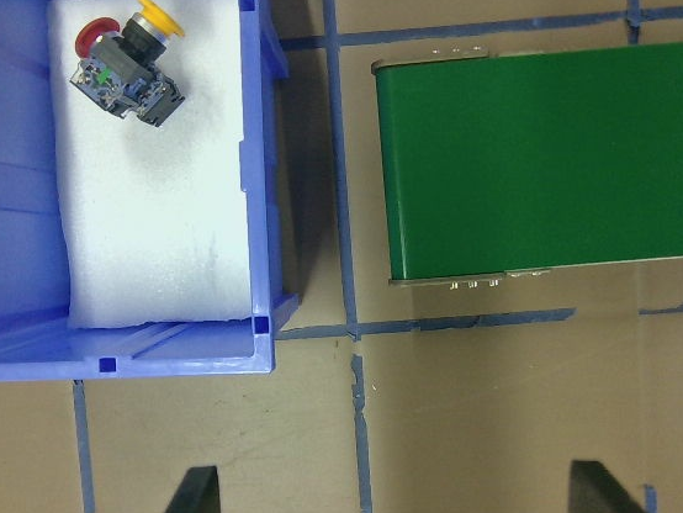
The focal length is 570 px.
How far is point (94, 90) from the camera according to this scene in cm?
39.2

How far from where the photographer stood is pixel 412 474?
483 millimetres

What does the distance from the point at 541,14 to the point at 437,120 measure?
0.502ft

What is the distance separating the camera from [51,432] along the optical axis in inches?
19.45

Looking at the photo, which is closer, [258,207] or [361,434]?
[258,207]

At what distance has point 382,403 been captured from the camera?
482 millimetres

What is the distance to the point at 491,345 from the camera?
0.477 meters

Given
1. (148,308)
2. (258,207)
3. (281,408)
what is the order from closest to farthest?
(258,207), (148,308), (281,408)

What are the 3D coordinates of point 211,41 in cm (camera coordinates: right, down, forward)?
(-10.0, -16.6, 44.6)

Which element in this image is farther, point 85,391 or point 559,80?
point 85,391

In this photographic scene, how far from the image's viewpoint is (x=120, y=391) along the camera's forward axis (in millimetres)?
491

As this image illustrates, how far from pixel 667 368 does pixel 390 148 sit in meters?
0.300

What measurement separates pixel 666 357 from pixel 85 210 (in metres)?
0.489

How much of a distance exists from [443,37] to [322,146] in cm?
13.2

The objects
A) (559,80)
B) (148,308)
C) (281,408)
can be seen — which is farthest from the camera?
(281,408)

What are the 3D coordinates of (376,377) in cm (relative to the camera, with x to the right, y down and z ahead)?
(3.0, 10.3, 48.2)

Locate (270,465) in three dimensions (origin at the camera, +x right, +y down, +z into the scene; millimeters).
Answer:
(-61, 180, 487)

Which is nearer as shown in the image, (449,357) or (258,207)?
(258,207)

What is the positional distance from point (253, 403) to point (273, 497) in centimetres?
8.4

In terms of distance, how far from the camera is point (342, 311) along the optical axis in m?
0.481

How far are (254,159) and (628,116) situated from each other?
0.263 metres

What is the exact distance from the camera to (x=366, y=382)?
1.582 ft

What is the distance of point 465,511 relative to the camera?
48.2cm
